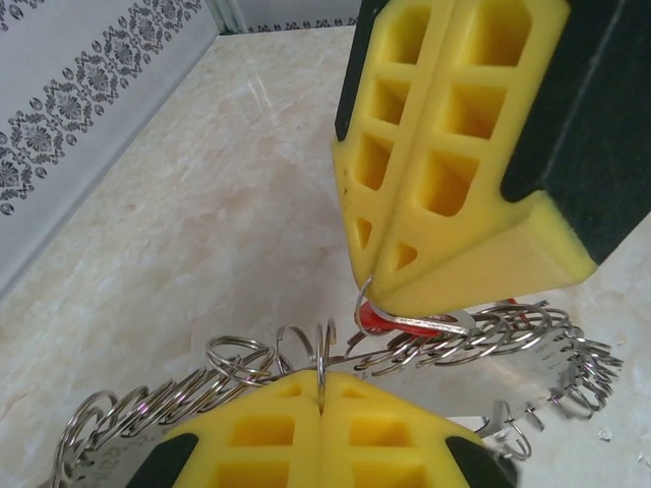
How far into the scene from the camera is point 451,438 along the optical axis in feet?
0.209

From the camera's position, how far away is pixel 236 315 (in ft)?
1.136

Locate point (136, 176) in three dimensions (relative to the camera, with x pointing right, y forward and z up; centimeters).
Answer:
(-23.1, 50.7, 9.0)

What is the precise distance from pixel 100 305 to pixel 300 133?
0.283m

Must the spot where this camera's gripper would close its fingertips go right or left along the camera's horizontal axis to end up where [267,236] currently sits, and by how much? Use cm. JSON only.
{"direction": "left", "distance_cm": 5.1}

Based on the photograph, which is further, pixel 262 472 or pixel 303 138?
pixel 303 138

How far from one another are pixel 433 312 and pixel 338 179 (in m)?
0.036

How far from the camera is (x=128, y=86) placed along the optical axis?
0.585m

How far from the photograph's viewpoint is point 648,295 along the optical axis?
0.266 metres

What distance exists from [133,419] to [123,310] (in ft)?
1.038

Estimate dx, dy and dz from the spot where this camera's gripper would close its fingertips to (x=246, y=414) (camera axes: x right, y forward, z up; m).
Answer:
(-0.014, -0.022, 0.004)

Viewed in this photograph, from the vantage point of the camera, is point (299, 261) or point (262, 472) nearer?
point (262, 472)

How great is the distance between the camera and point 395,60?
3.15 inches

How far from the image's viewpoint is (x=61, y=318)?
400 mm

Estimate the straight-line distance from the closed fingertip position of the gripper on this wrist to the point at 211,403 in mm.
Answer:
27

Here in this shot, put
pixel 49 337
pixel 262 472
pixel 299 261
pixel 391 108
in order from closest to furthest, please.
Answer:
pixel 262 472 → pixel 391 108 → pixel 299 261 → pixel 49 337

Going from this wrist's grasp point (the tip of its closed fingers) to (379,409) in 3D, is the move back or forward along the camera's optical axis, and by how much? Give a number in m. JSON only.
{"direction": "back", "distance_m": 0.020}

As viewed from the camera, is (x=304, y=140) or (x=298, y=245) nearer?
(x=298, y=245)

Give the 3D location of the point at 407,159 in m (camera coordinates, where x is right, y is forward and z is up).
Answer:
(0.016, 0.073, 0.016)

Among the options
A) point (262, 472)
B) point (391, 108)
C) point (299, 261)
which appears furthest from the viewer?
point (299, 261)

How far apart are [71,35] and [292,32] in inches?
11.93

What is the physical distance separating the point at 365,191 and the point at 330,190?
0.322 m

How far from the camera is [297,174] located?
1.401ft

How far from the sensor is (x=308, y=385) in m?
0.083

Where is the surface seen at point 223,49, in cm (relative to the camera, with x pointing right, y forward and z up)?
(-15.6, 64.8, 32.3)

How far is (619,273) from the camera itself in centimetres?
27.8

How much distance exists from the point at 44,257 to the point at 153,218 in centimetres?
14.3
